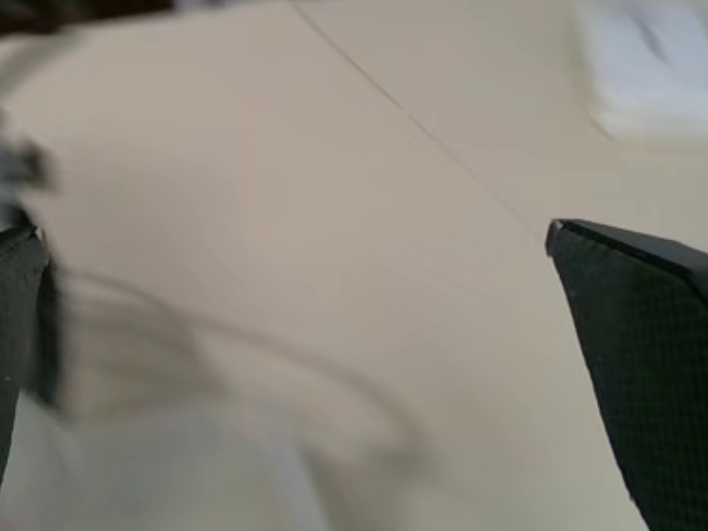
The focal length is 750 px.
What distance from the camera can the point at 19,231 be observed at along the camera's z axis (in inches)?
3.56

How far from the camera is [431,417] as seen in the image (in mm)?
318

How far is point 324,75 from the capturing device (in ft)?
1.88

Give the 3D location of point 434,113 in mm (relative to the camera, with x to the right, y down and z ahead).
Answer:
(55, -106, 524)

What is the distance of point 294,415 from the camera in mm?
316

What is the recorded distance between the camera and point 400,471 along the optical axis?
297 mm

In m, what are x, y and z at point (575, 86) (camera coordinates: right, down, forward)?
(0.159, -0.131, 0.558)

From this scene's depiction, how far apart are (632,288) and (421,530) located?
8.32 inches

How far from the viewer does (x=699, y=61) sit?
52.7 cm

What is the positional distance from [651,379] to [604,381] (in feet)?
0.04

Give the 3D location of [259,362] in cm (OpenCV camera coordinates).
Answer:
(-4.3, 4.3, 33.9)

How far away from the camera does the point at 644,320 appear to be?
0.278ft

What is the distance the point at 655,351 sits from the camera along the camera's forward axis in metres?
0.08

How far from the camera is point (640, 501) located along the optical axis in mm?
88

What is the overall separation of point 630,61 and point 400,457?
0.35m
